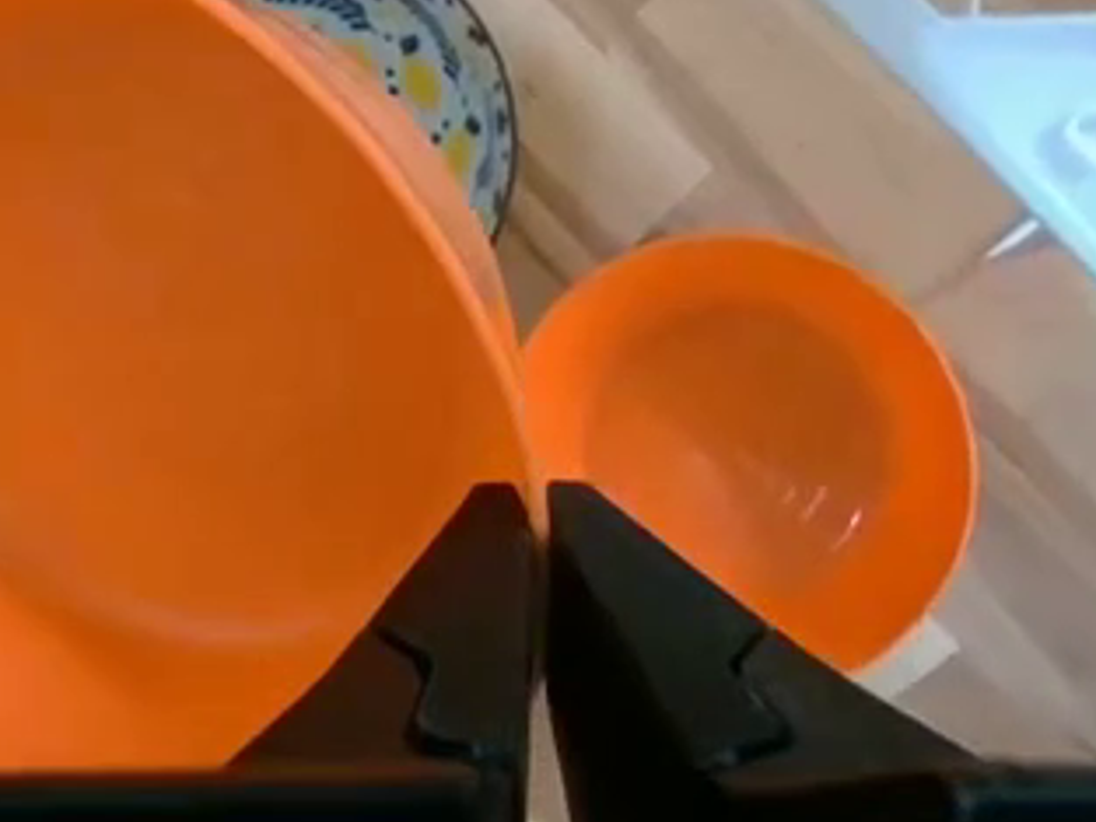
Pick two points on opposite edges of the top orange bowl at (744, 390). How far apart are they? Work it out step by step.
True size ≈ 11.5 cm
Edge pixels: (579, 287), (962, 552)
Apparent size = √((962 − 579)² + (552 − 287)²) = 466 px
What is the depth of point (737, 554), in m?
0.33
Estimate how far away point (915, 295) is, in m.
0.31
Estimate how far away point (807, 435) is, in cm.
32.1
